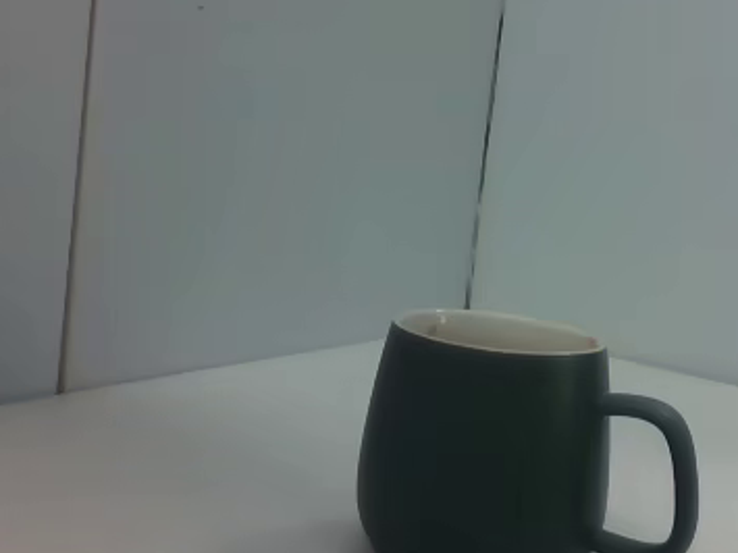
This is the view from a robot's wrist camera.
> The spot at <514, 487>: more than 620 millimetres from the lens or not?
No
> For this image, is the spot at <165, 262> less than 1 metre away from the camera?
Yes
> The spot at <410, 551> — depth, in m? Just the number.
0.467
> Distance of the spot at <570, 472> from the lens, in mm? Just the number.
461
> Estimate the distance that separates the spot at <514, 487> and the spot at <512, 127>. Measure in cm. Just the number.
55.4
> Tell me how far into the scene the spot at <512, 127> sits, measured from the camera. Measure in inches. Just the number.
38.2
